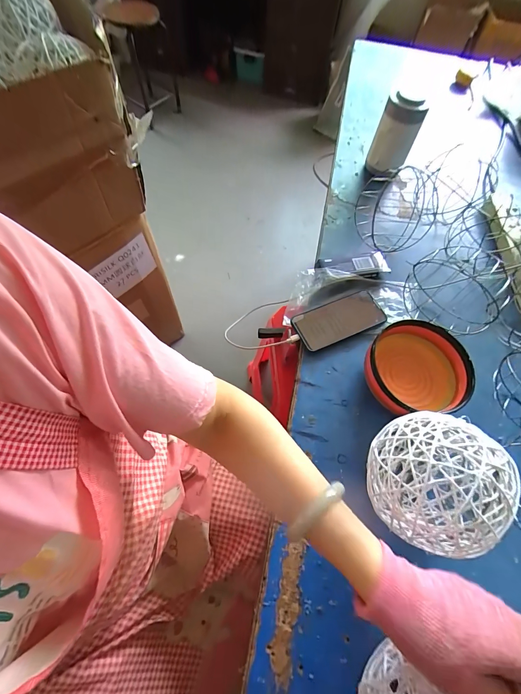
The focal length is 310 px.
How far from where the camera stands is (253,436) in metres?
0.31

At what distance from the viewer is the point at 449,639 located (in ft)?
0.71

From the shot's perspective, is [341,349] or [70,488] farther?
[341,349]

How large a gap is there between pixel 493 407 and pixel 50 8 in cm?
112.5

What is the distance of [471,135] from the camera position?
1047mm

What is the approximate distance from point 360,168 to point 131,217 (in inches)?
24.05

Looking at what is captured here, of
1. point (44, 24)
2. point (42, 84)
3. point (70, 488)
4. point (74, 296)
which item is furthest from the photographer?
point (44, 24)

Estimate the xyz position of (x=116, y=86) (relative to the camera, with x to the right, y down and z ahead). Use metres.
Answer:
(-0.272, -0.492, 0.577)

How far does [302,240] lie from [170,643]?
1491 millimetres

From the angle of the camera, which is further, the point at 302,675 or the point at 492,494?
the point at 302,675

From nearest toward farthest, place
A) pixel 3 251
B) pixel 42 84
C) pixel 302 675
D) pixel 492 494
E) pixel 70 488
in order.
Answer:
pixel 3 251 → pixel 70 488 → pixel 492 494 → pixel 302 675 → pixel 42 84

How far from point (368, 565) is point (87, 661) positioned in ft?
1.47

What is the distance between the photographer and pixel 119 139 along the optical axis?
0.60m

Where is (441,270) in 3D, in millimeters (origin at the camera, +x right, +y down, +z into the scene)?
(349, -147, 589)

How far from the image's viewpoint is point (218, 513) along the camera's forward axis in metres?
0.49

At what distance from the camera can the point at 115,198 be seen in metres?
0.70

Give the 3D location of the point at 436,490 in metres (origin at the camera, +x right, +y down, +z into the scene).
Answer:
(0.178, 0.145, 0.308)

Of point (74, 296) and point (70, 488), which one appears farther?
point (70, 488)

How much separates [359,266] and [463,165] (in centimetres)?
41.0

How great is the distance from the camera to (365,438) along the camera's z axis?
1.511 ft

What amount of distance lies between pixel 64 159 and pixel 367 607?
78.3 centimetres

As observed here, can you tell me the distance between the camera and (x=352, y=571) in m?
0.26

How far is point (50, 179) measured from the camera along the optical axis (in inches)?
22.71
